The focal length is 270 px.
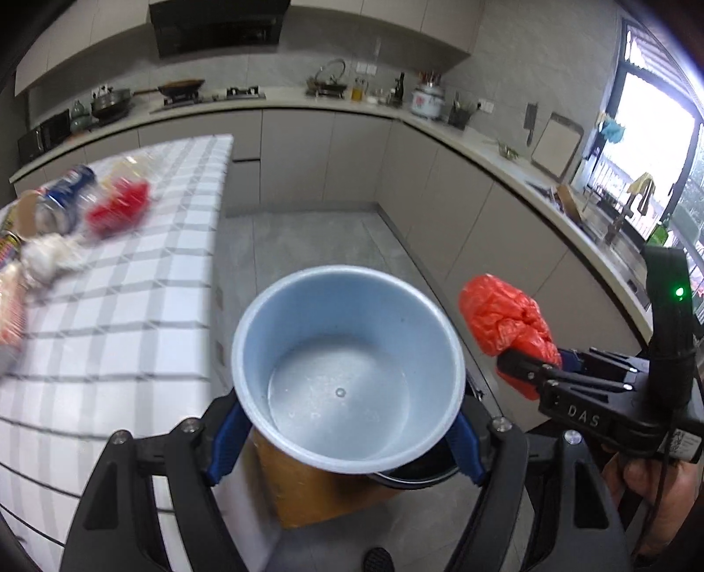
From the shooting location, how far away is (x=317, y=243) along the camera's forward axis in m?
1.66

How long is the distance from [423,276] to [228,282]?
1.27 meters

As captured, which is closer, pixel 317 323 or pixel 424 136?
pixel 317 323

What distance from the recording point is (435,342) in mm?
109

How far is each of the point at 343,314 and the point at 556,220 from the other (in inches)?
37.71

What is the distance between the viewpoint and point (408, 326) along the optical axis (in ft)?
0.39

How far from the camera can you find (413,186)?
1488mm

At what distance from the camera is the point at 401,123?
1426 mm

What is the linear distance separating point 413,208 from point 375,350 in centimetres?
157.5

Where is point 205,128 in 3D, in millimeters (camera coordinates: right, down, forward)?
(-800, -992, 1168)

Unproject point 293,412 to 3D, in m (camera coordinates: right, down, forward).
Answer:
(-0.023, 0.049, 0.110)

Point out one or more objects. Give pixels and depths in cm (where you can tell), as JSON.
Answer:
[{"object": "brown box", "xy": [317, 489], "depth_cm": 44.5}, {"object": "checked table", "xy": [132, 308], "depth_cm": 15.3}, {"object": "white crumpled wad", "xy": [49, 260]}, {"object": "red plastic bag", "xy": [506, 317], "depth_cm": 17.5}, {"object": "blue paper cup", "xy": [348, 374], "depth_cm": 12.5}, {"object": "red wrapper", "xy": [119, 207]}]

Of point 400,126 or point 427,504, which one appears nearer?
point 427,504

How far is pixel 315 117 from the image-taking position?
133.5 centimetres

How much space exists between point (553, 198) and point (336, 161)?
132.2cm

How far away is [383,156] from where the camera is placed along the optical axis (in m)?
1.66

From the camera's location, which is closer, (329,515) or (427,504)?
(329,515)

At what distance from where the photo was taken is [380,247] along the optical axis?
1734 mm
